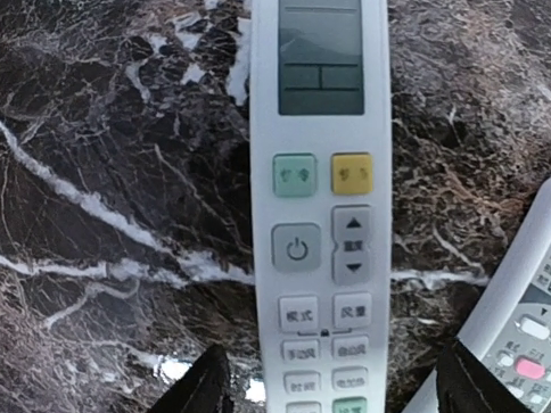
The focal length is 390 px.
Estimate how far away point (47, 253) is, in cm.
10.3
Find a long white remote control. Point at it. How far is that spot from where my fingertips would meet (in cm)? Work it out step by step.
Where the fingertips would meet: at (335, 363), depth ≈ 9.2 cm
Long white remote control: at (319, 57), depth ≈ 9.4 cm
Forward = object depth - fingertip depth = 9.4 - 9.2 = 0.2 cm
Right of the fingertips ≈ -0.4 cm
Down from the fingertips ≈ -7.8 cm
Distance = √(forward² + right² + down²) = √(0.2² + (-0.4)² + (-7.8)²) = 7.8 cm
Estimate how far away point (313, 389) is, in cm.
9.5
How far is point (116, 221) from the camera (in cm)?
10.7
